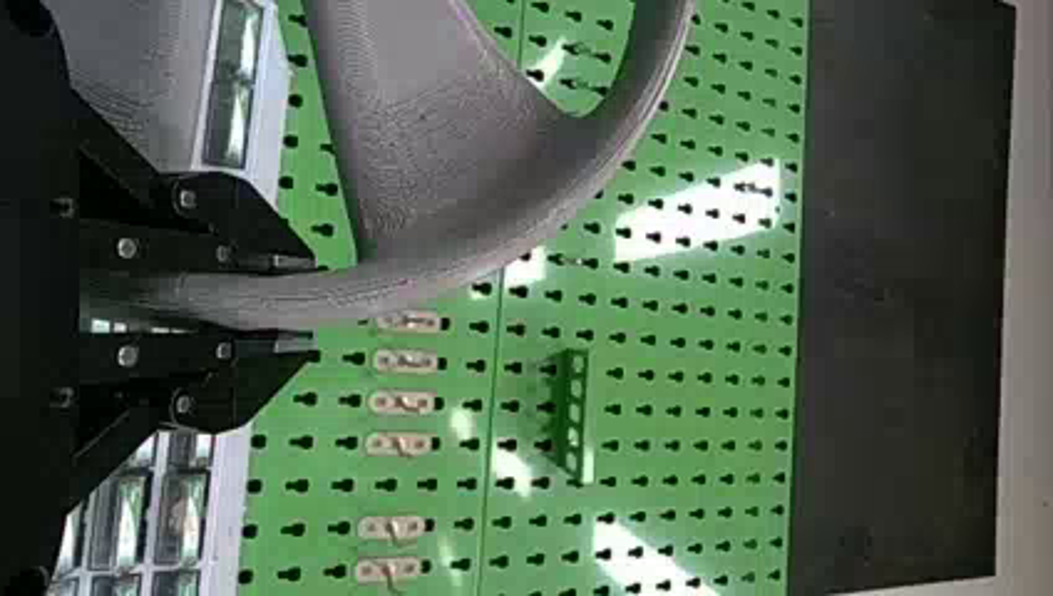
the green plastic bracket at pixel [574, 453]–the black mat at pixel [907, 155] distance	91.3 cm
